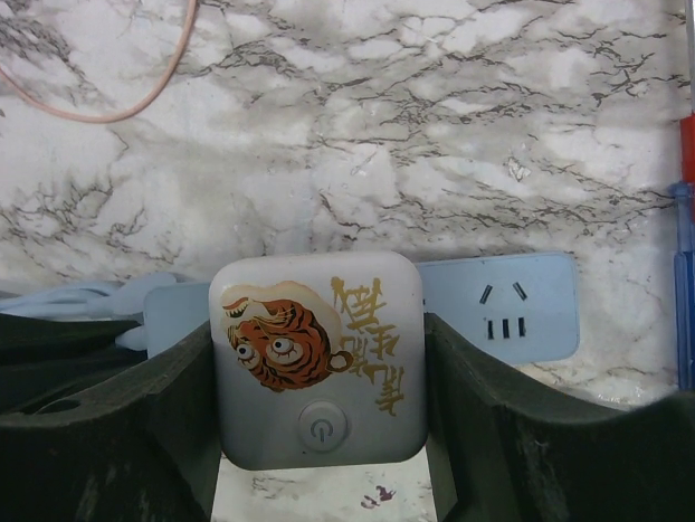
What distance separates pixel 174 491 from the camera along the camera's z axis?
0.091 m

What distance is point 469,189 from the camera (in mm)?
202

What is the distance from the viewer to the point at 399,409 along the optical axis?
11.1 cm

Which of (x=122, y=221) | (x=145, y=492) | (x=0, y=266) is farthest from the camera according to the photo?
(x=0, y=266)

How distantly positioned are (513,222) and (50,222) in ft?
0.887

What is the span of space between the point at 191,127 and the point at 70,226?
4.13 inches

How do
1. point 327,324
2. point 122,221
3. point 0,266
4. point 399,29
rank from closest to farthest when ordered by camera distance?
point 327,324 → point 399,29 → point 122,221 → point 0,266

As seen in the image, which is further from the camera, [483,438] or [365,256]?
[365,256]

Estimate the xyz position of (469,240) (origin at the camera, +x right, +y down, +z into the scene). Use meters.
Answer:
(0.057, -0.009, 0.205)

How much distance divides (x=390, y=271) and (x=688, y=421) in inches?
3.10

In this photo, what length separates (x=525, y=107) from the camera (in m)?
0.190

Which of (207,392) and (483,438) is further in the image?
(207,392)

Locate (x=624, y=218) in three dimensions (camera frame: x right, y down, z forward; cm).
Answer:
(11.9, -1.8, 18.6)

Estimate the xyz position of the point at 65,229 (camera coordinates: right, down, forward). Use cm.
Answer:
(-17.4, -1.9, 26.9)

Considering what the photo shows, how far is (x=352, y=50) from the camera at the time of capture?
0.206 meters

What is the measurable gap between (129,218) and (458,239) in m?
0.187

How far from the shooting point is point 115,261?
263 mm

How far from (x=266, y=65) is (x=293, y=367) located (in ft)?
0.545

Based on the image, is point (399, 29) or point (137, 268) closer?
point (399, 29)

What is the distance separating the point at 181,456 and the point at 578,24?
0.211 metres

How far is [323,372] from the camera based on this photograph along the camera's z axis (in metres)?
0.111

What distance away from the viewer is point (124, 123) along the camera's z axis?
245 mm

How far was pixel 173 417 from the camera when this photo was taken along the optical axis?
0.091m
